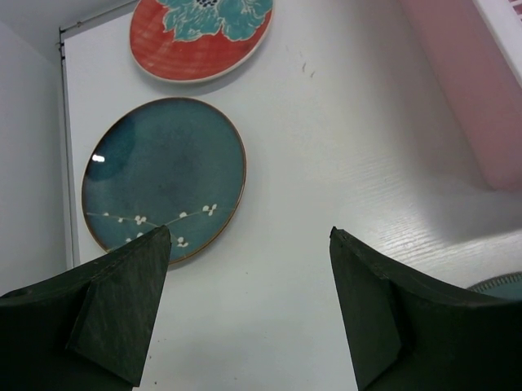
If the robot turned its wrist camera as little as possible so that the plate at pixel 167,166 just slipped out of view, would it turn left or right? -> right
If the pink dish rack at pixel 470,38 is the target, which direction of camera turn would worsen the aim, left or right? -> left
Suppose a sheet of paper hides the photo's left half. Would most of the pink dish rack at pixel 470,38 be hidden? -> no
